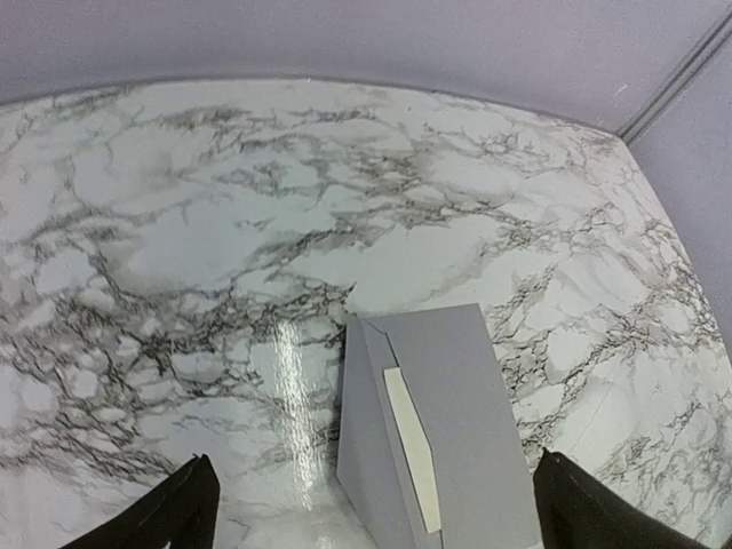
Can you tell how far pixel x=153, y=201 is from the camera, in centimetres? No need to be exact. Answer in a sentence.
The camera is separated from pixel x=153, y=201 by 30 centimetres.

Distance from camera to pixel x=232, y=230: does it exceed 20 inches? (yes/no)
no

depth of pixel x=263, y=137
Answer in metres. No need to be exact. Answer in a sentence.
In this image, the depth of pixel x=263, y=137 is roughly 0.36 metres.

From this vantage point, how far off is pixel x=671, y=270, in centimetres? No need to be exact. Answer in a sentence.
From where the picture was taken, pixel x=671, y=270 is about 47 centimetres away.

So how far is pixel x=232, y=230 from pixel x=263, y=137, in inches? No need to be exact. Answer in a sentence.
The vector from pixel x=232, y=230 to pixel x=263, y=137 has a length of 5 inches.

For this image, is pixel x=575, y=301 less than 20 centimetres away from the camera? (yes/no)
no

